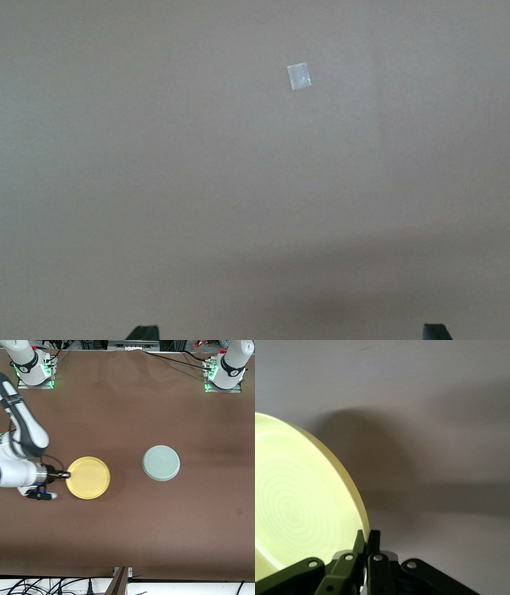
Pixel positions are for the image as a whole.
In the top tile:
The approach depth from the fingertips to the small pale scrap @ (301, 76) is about 38.8 cm.
